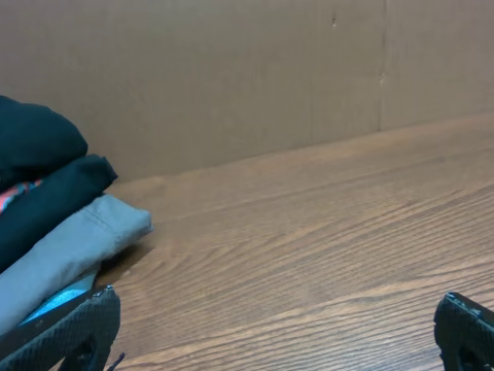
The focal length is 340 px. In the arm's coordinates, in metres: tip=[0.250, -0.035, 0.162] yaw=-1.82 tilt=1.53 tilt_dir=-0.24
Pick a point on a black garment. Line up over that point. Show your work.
Black garment: pixel (11, 145)
Going straight down, the gripper lands: below the image
Offset right in the image ≈ -0.281 m
Offset up in the image ≈ 0.250 m
Image right, in the arm's axes = (cos(yaw), sin(yaw)) = (cos(-1.82), sin(-1.82)) = (-0.247, -0.969)
Image up, in the arm's axes = (-sin(yaw), cos(yaw)) = (0.969, -0.247)
Move = offset right × image right + offset up × image up = -0.281 × (-0.247, -0.969) + 0.250 × (0.969, -0.247) = (0.312, 0.211) m
Target = tip + move = (0.250, -0.035) + (0.312, 0.211) = (0.562, 0.176) m
Distance to move = √(0.312² + 0.211²) = 0.377 m
Lined up to begin with (within 0.02 m)? 0.377 ≥ 0.02, so no
